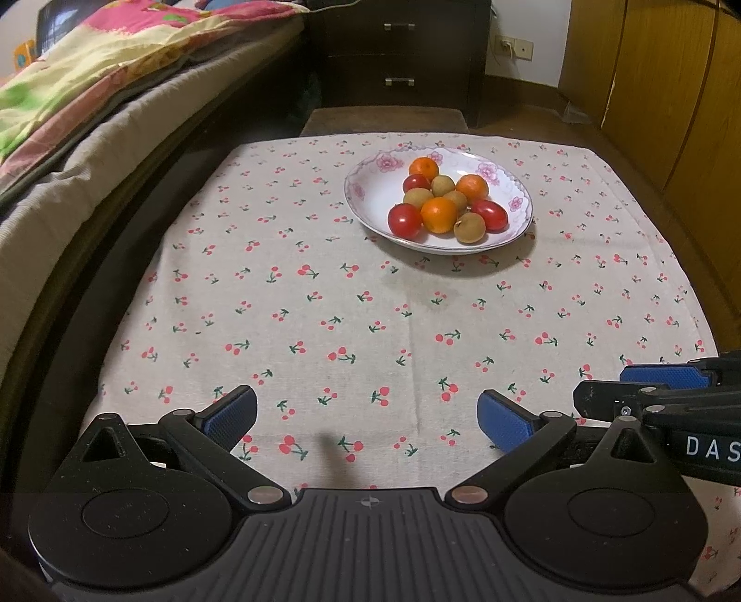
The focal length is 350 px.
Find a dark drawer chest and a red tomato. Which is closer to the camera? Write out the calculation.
Dark drawer chest: pixel (379, 51), depth ≈ 85.6 cm
Red tomato: pixel (405, 218), depth ≈ 29.1 cm
Comparison: 29.1 < 85.6
Closer: red tomato
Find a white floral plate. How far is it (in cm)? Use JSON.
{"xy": [374, 180], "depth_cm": 35.4}
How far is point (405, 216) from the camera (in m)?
0.291
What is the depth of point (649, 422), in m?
0.080
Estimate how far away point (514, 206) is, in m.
0.318
